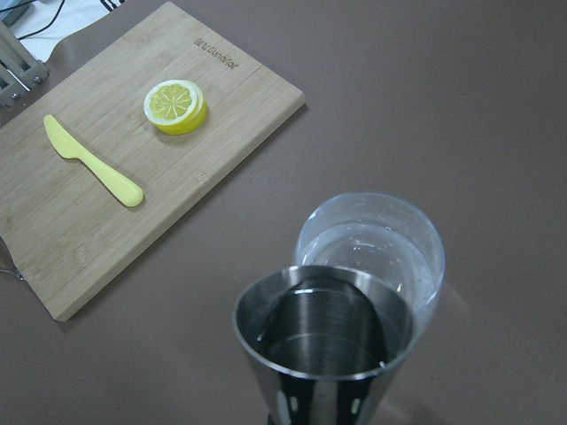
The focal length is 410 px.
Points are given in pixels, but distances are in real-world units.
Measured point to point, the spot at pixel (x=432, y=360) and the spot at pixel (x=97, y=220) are 33 cm apart.
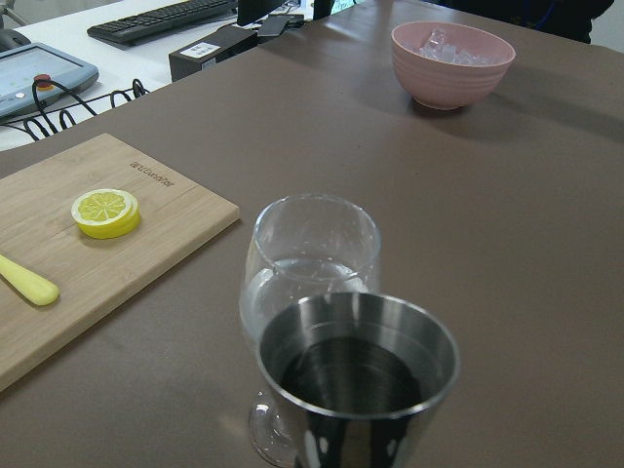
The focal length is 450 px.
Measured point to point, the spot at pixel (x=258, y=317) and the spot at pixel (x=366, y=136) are 49 cm apart.
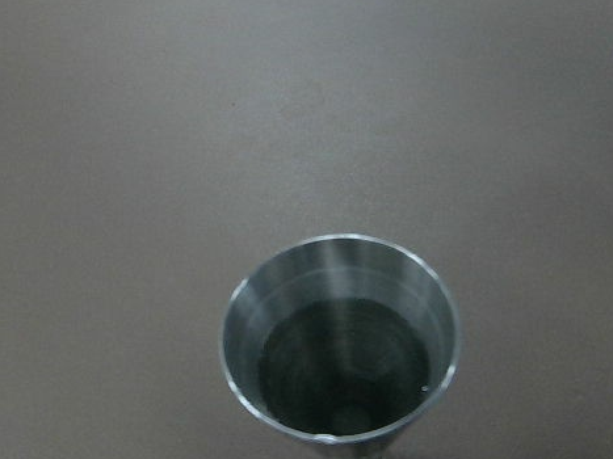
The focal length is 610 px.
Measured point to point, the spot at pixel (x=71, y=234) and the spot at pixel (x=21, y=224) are 3 cm apart.
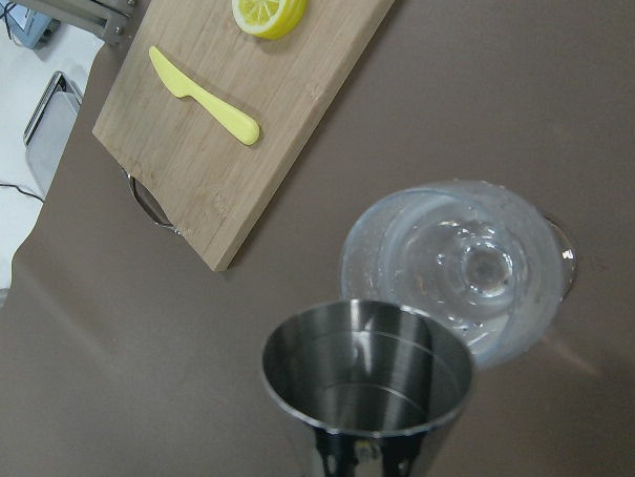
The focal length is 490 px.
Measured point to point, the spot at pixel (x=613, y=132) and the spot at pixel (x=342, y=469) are 27 cm apart.
